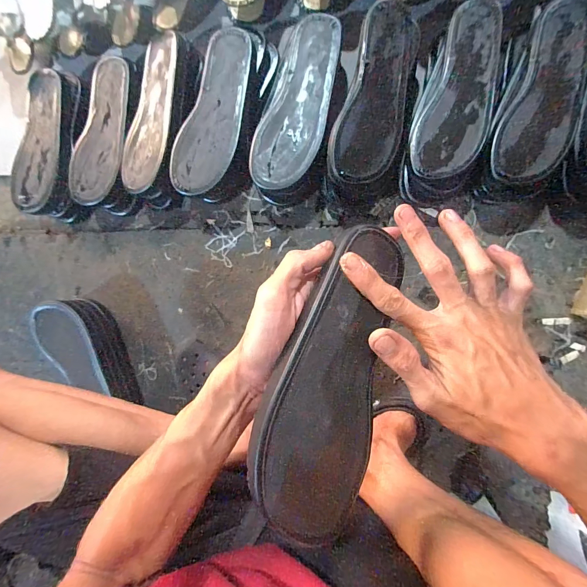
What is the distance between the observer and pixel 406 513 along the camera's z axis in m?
0.327

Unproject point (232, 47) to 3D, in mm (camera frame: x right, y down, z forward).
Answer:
(-88, -357, 480)

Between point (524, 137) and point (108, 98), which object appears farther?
point (108, 98)

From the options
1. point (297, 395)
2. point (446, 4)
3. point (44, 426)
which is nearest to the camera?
point (297, 395)

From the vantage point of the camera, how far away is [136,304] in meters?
0.620

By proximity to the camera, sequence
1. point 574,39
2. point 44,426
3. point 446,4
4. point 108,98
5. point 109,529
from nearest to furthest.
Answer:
point 109,529
point 44,426
point 574,39
point 446,4
point 108,98

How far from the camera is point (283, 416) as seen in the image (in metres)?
0.228

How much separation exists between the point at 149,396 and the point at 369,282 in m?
0.527

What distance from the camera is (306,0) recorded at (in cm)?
50.8

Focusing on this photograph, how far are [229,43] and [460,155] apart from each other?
0.365m

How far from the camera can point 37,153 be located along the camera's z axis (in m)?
0.570

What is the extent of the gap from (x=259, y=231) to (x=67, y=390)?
1.170 feet

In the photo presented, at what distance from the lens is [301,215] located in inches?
21.66

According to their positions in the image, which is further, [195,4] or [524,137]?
[195,4]

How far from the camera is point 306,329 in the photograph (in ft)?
0.785

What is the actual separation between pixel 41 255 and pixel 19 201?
0.357 feet

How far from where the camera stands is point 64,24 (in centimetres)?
59.2

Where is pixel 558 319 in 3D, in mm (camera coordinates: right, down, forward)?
(408, 40, 509)

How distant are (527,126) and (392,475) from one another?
470 mm

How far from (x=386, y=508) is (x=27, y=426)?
1.340 ft

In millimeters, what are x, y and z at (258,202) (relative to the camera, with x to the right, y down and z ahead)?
(-58, -151, 553)

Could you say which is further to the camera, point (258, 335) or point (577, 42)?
point (577, 42)

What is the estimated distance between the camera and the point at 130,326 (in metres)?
0.623
